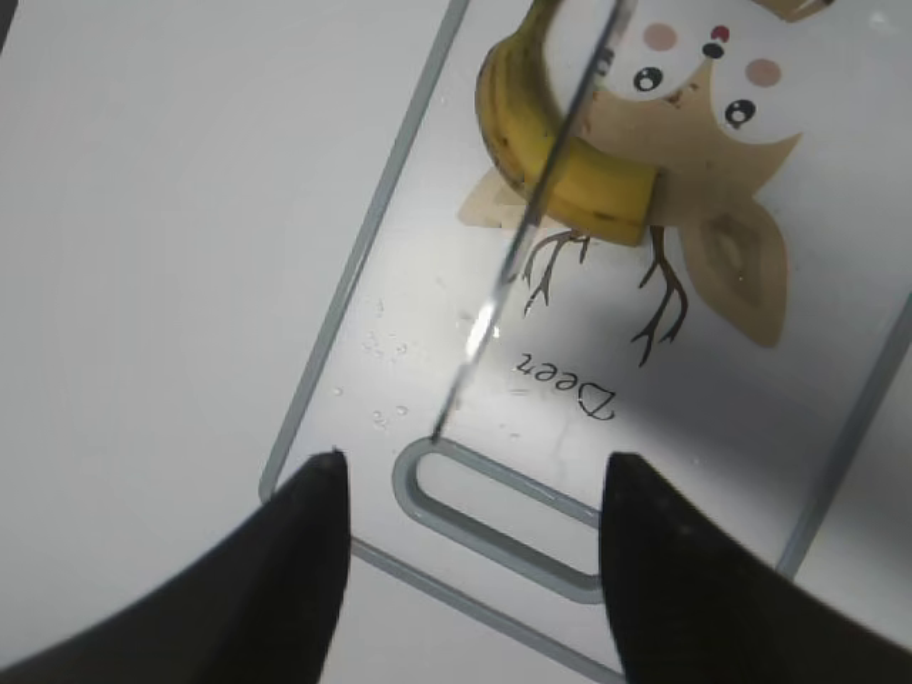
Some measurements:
Sweeping your gaze down the frame from its upper edge, which would you notice first, the blade at column 609, row 39 or the banana at column 603, row 191?
[1] the blade
[2] the banana
=> [1] the blade
Suppose the lens faces south horizontally: is the blade at column 609, row 39 more to the east or west of the image centre?
[1] west
[2] east
=> [1] west
